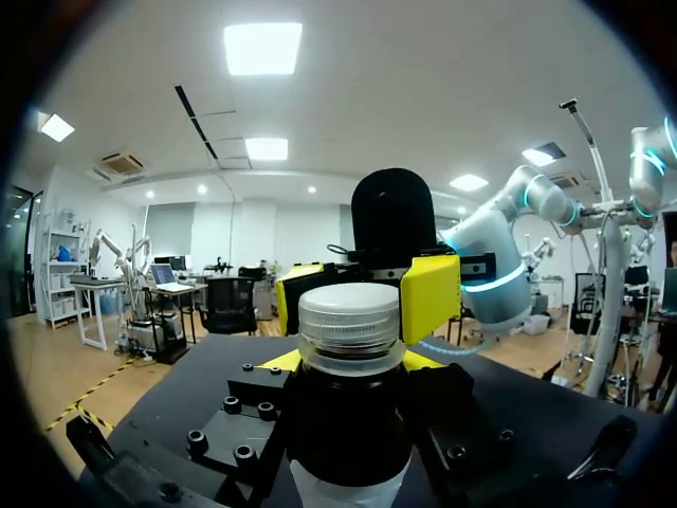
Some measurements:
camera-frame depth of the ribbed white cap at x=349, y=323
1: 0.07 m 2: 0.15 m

1

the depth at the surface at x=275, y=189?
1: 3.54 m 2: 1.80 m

1

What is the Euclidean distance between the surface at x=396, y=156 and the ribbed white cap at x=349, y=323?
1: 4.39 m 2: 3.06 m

2

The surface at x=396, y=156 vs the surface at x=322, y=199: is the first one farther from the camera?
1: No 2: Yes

1

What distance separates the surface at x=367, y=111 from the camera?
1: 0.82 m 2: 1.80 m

2

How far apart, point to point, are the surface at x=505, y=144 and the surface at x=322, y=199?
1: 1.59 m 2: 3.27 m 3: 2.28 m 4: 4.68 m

2

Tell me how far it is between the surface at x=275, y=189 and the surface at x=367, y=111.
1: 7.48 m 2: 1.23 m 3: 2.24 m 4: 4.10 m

3

